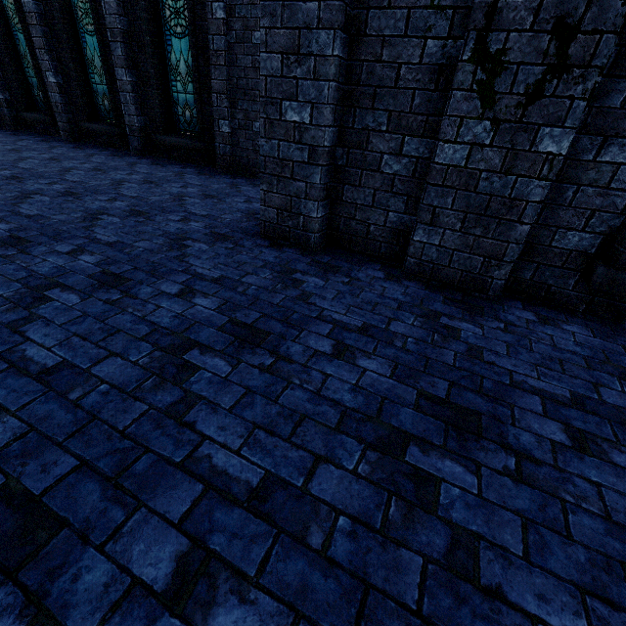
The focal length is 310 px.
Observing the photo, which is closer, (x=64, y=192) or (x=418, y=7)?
(x=418, y=7)

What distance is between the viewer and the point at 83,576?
111 cm

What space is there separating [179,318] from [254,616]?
1.91 metres

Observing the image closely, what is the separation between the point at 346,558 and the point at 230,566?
445 millimetres

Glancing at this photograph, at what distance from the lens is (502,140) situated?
262 centimetres

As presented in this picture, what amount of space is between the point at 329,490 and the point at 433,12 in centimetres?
371

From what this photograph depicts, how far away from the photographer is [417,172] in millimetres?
3260

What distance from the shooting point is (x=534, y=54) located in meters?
2.32

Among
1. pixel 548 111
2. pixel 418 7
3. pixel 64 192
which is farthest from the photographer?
pixel 64 192

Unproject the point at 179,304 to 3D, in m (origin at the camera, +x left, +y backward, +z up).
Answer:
(1.12, -2.62, 0.07)

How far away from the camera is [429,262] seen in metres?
3.33

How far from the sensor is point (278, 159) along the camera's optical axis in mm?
3551

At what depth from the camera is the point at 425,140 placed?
10.2ft

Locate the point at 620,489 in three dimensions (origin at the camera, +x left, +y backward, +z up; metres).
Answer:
(-1.55, -1.58, -0.89)

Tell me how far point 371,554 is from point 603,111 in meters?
3.53

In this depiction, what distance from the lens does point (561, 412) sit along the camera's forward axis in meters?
1.99

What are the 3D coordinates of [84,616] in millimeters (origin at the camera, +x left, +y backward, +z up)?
(747, -1023, -993)

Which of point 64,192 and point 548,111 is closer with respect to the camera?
point 548,111

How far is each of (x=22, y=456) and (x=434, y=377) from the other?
7.56 ft

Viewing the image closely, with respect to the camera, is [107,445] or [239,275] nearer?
[107,445]

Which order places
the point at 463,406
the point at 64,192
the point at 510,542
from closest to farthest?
the point at 510,542, the point at 463,406, the point at 64,192

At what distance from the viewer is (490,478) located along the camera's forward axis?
156 cm

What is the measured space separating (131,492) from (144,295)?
1.74 m
